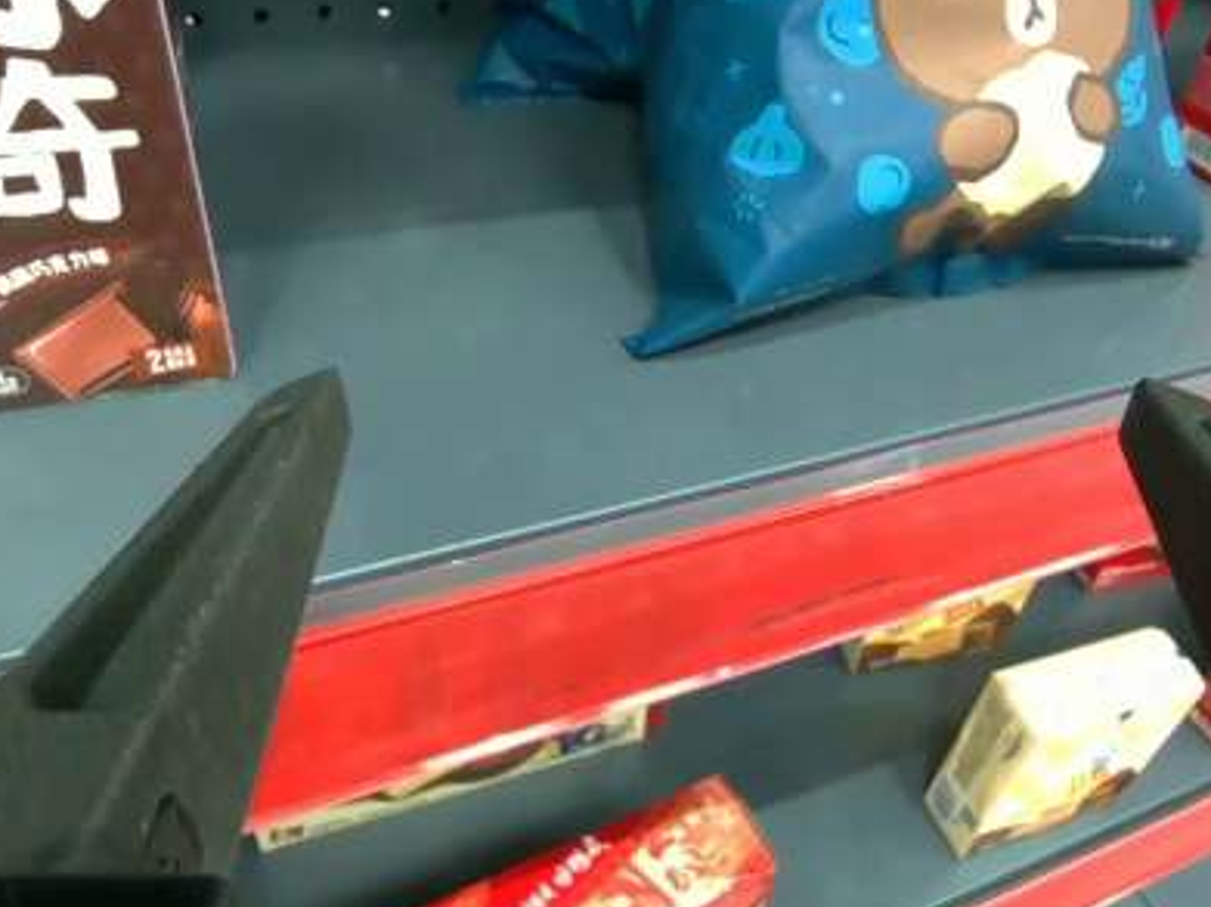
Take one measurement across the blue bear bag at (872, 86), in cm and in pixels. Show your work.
True size ≈ 14.6 cm
Edges: (648, 126), (1157, 36)
Apparent size = √((1157 - 648)² + (126 - 36)²) = 517 px
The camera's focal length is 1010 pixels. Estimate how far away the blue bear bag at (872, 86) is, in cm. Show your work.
Distance = focal length · true size / apparent size = 1010 · 14.6 / 517 = 28.5 cm
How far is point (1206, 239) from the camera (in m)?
0.355
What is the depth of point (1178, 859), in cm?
70.0
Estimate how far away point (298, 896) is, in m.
0.579
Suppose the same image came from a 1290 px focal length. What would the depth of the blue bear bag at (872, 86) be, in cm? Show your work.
Distance = focal length · true size / apparent size = 1290 · 14.6 / 517 = 36.4 cm
